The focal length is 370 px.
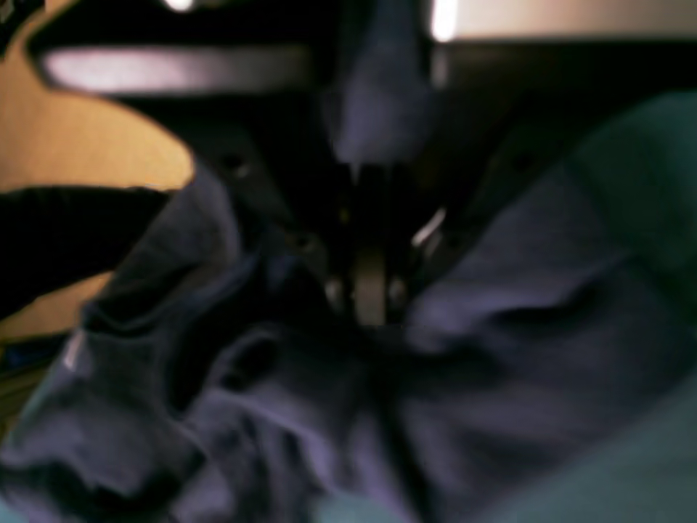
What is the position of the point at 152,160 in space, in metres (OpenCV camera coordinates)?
(-0.647, -0.335, 1.333)

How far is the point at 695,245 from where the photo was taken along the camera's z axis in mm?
125

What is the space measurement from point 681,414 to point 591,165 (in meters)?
0.095

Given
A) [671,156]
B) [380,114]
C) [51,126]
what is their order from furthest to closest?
[51,126] → [380,114] → [671,156]

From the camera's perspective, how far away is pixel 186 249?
0.728 feet

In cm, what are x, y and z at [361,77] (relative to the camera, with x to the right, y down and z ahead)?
(0.5, -7.9, 16.3)

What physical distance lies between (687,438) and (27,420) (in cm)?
39.8

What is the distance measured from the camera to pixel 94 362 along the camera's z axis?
9.67 inches

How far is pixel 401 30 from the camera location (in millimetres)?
152

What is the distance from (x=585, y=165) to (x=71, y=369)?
0.311 meters

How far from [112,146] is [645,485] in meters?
1.625

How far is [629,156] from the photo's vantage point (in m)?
0.130

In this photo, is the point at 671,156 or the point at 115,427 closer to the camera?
the point at 671,156

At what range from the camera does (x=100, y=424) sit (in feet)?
0.838

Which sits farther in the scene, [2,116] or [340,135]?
[2,116]

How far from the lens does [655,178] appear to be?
127mm

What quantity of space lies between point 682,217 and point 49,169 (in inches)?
74.83

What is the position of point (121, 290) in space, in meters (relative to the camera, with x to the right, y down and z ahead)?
(-0.132, 0.017, 0.238)

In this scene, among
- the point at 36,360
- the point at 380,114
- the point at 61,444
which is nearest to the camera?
the point at 380,114

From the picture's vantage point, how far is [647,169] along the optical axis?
0.128 meters

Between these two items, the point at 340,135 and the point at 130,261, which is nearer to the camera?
the point at 340,135

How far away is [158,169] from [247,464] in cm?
134.0

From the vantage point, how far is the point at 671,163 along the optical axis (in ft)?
0.410
